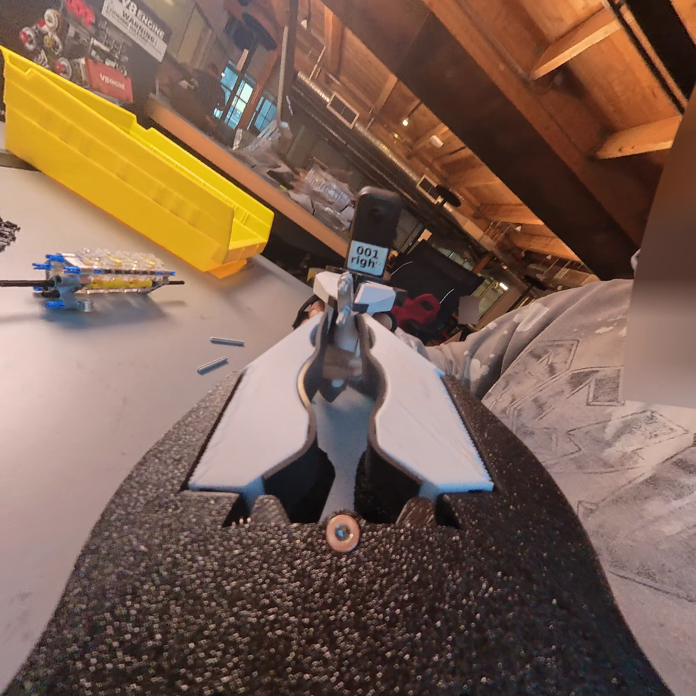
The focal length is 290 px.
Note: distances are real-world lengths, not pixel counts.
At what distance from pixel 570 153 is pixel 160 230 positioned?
15.685ft

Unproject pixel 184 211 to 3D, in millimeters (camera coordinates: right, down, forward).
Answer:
(-213, -177, 380)

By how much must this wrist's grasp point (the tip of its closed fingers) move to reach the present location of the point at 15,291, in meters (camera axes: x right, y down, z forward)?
(-0.239, -0.026, 0.057)

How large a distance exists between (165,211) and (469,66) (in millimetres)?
4367

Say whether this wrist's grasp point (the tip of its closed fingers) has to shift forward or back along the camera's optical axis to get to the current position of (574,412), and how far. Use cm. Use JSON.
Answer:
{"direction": "forward", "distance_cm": 10.9}

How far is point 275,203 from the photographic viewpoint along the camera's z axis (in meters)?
0.645

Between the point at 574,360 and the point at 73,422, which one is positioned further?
the point at 574,360

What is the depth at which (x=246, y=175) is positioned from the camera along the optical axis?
2.028 ft

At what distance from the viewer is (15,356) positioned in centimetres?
17.4

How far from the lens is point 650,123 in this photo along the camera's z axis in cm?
304.4

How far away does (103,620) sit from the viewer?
0.145 feet

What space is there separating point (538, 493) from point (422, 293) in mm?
1487

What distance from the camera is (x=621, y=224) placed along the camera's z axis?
12.527 ft

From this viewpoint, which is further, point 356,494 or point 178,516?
point 356,494

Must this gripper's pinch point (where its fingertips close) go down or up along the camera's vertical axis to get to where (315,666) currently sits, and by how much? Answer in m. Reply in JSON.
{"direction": "down", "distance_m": 0.056}

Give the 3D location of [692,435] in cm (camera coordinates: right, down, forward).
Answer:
(23.0, 5.8, 19.5)

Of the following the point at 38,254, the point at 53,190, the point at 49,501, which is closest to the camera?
the point at 49,501

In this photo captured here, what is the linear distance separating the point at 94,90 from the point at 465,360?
728mm

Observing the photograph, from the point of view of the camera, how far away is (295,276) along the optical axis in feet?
2.481

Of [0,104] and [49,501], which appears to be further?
[0,104]

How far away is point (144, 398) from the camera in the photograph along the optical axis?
0.204m

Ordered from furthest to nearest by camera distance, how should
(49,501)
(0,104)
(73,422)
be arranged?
(0,104)
(73,422)
(49,501)

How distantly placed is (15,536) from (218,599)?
0.142 m

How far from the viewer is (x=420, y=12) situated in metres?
3.051

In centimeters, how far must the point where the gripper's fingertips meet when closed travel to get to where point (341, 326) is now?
0.5

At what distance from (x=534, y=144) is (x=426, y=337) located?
3.823 m

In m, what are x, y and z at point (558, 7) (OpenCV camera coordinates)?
(1.959, -3.162, 2.714)
